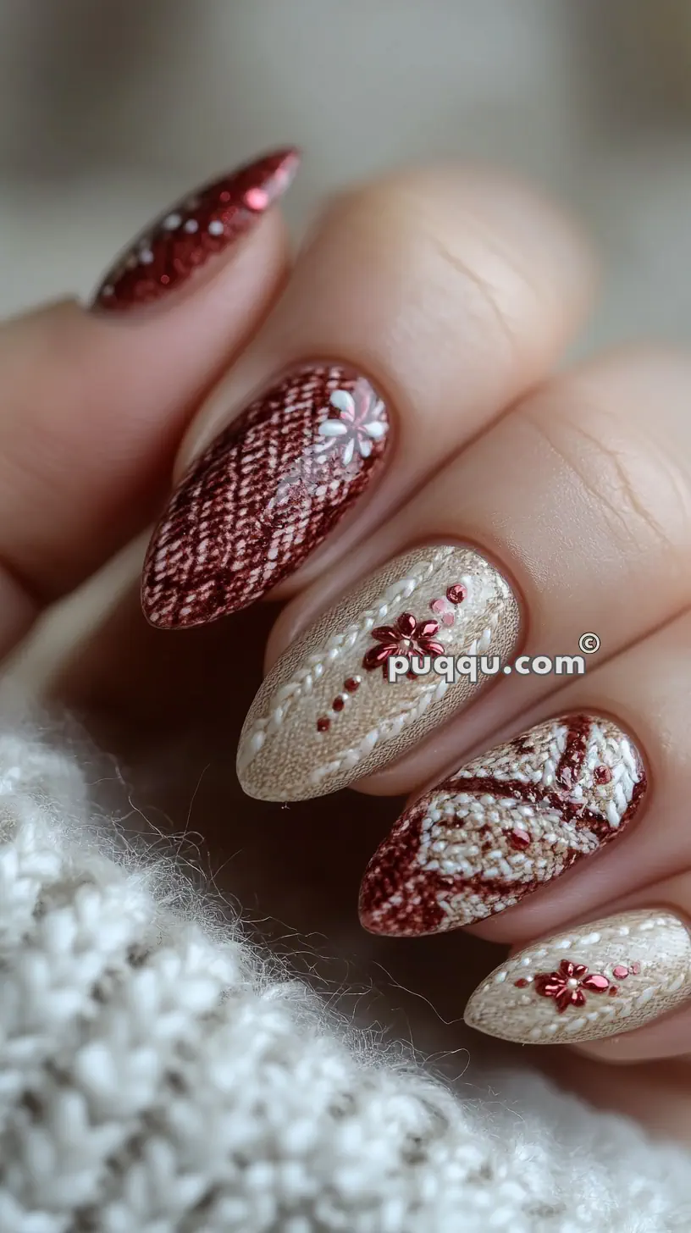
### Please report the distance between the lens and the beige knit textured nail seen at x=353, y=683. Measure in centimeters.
7.7

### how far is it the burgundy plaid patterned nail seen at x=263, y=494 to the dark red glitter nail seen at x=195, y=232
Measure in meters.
0.018

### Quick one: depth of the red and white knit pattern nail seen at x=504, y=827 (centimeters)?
7.9

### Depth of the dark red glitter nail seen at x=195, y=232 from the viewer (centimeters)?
8.1

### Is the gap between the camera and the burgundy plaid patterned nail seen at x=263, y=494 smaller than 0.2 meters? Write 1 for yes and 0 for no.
1

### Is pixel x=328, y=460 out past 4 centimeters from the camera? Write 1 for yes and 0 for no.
1

